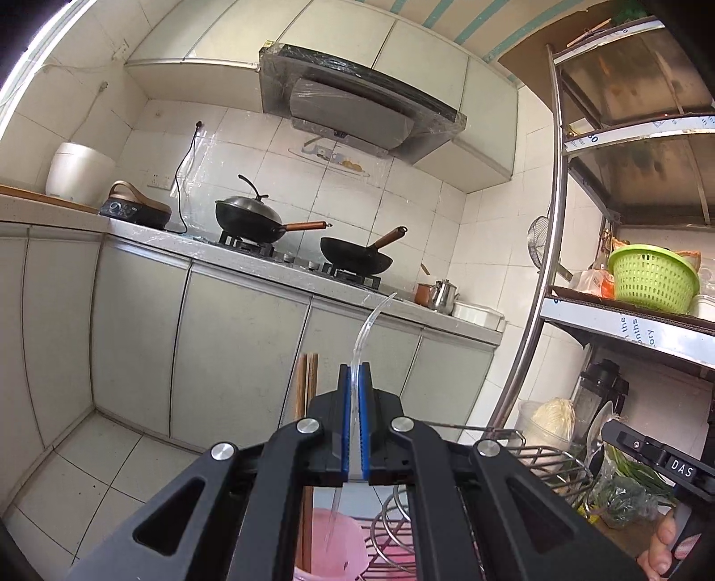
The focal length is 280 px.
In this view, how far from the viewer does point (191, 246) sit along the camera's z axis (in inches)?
27.96

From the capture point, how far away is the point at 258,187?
4.100 feet

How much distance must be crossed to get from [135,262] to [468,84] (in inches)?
65.59

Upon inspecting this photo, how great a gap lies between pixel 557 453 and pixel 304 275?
77.8cm

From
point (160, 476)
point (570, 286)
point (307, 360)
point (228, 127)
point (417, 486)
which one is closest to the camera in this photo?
point (417, 486)

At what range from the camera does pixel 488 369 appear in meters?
1.05

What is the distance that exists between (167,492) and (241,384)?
85.6 centimetres

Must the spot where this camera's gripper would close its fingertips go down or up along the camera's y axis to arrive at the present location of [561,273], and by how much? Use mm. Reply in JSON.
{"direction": "up", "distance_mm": 97}

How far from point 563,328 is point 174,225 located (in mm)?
1561

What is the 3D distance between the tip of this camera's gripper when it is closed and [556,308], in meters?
0.49

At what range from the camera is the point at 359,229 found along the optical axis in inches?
55.34

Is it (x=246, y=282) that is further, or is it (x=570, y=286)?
(x=246, y=282)

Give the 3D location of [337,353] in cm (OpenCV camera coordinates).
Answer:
(-5.7, 16.8, 87.4)

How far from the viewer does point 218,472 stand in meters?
0.06

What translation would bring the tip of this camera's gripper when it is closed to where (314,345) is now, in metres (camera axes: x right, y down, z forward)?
(-0.127, 0.104, 0.723)

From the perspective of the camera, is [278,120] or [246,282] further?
[278,120]

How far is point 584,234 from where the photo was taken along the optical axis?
27.82 inches

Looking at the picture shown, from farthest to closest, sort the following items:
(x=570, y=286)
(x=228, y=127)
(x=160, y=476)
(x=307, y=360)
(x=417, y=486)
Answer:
1. (x=228, y=127)
2. (x=160, y=476)
3. (x=570, y=286)
4. (x=307, y=360)
5. (x=417, y=486)

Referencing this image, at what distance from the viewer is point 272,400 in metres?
0.84

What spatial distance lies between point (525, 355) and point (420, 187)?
1.24 metres

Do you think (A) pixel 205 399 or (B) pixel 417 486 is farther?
(A) pixel 205 399

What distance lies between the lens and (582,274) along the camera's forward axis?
1.409 ft

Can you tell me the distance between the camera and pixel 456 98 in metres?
1.00

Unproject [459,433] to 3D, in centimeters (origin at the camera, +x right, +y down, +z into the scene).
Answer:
(46.1, 58.4, 106.1)

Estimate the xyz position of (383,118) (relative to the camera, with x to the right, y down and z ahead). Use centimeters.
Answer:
(13.1, -83.4, 105.8)

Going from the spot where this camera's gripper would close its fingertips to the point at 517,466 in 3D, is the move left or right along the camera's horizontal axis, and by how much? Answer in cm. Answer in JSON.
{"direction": "right", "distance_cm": 4.5}

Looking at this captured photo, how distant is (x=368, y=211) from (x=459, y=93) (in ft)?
2.66
